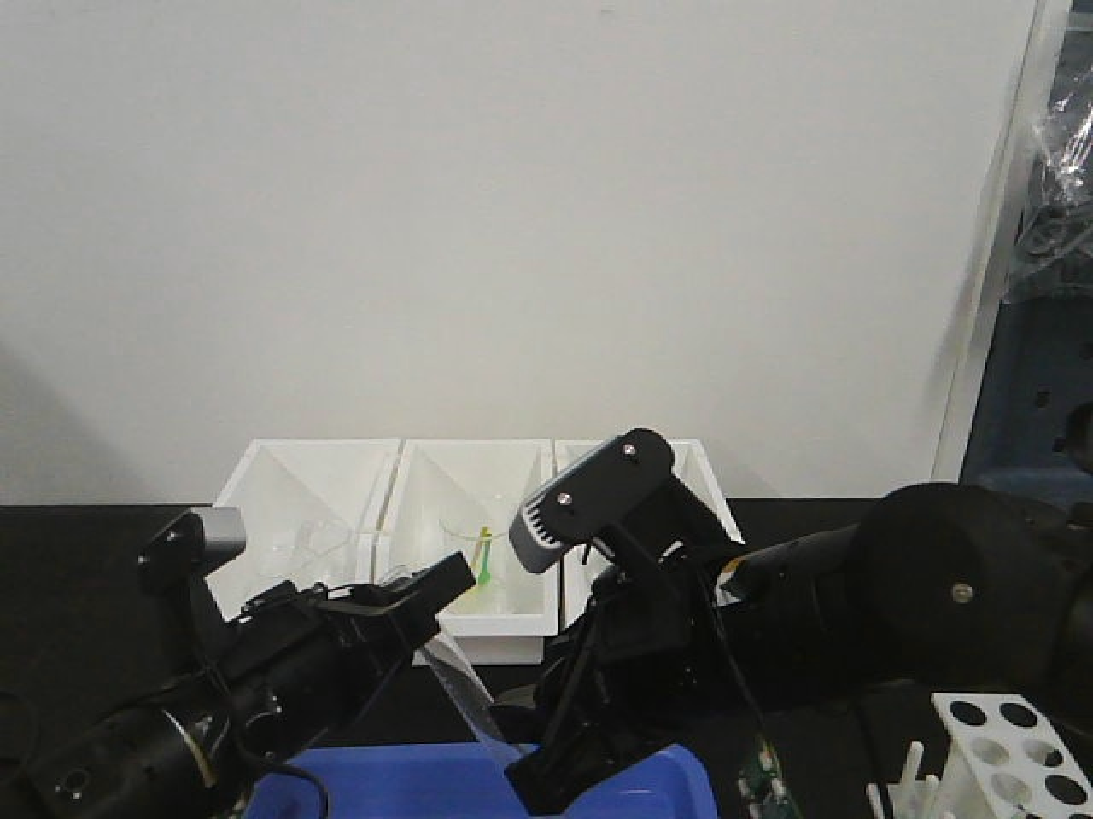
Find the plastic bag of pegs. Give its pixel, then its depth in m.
(1047, 260), 0.780 m
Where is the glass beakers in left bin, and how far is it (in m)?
(327, 534), 0.899 m
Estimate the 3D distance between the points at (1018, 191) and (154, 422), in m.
0.943
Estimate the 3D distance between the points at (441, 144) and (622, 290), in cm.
23.5
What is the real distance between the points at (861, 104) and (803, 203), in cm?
10.5
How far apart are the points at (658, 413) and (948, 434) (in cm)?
33.1
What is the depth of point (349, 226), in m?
0.850
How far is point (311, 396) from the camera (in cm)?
92.7
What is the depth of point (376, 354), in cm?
90.6
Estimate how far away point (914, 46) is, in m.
0.792
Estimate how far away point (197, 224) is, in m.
0.855
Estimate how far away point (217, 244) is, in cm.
86.4
